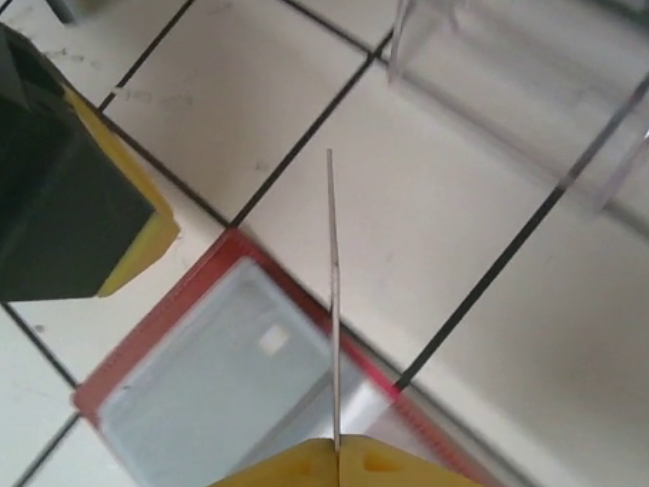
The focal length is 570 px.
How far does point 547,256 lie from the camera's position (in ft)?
0.70

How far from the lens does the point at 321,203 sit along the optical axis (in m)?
0.24

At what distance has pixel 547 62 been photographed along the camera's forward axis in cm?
23.2

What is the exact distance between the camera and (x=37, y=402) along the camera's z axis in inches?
10.03

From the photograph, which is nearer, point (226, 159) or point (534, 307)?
point (534, 307)

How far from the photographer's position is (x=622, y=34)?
0.23 metres

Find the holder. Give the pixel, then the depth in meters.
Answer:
(211,372), 0.225 meters

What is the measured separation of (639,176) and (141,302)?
0.21m

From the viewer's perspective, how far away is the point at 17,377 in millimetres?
260

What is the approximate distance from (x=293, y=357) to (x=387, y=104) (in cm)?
11.5

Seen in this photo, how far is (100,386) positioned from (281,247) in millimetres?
98

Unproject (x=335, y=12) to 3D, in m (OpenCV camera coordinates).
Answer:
(0.005, -0.107, 0.264)

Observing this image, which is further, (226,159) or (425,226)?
(226,159)

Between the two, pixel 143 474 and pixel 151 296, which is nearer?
pixel 143 474

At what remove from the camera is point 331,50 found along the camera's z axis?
0.851 feet

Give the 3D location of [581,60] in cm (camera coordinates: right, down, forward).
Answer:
(10.4, -7.4, 22.9)

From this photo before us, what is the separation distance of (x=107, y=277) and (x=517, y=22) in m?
0.19

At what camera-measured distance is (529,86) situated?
232mm
